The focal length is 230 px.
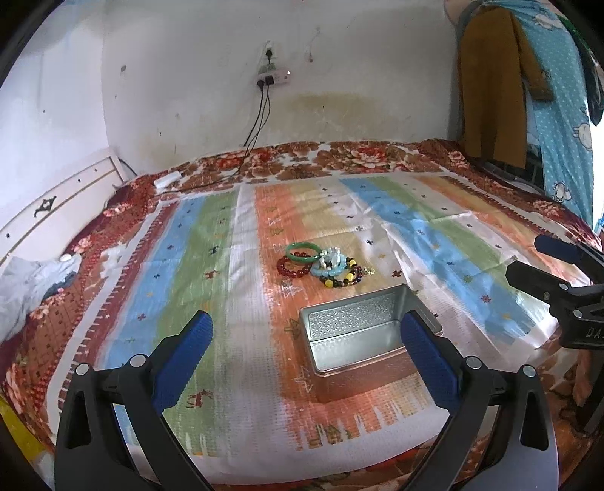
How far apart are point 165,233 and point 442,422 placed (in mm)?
718

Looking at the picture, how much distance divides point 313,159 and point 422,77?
88.8 centimetres

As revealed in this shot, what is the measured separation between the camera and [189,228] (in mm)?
584

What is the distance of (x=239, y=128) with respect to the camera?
1023 mm

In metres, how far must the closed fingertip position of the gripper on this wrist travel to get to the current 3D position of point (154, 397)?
0.094

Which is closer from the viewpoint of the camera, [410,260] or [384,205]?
[410,260]

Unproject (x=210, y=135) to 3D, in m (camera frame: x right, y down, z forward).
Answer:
(-0.488, -0.582, 1.013)

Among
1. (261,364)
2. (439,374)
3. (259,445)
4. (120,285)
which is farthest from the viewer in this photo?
(120,285)

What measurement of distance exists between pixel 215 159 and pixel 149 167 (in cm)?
41.5

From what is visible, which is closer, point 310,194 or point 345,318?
point 345,318

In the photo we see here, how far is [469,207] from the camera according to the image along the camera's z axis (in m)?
0.640

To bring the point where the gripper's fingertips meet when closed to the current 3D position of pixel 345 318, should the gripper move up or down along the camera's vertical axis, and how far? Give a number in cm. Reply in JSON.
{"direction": "down", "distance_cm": 5.2}

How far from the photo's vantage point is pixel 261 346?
11.13 inches

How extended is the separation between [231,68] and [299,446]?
1.318 m

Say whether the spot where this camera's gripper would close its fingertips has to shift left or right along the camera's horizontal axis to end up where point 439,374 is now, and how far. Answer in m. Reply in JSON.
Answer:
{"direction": "right", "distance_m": 0.049}

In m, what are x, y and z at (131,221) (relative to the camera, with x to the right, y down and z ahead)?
(-0.630, -0.101, 0.660)

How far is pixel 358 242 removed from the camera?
487 mm

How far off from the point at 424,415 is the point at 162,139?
1.410 metres

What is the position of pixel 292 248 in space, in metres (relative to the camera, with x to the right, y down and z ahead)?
(-0.029, -0.003, 0.487)

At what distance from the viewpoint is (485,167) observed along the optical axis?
0.920 meters

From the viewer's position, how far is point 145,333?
0.944 feet

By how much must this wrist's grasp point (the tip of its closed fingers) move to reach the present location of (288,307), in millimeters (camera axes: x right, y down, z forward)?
(-26, 54, 216)

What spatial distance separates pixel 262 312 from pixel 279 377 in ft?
0.367

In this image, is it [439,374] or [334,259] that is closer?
[439,374]

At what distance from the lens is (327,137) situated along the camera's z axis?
1122 millimetres

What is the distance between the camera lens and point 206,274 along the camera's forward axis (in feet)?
1.368

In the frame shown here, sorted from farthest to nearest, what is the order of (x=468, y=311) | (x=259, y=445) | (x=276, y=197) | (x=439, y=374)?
(x=276, y=197) > (x=468, y=311) > (x=259, y=445) > (x=439, y=374)
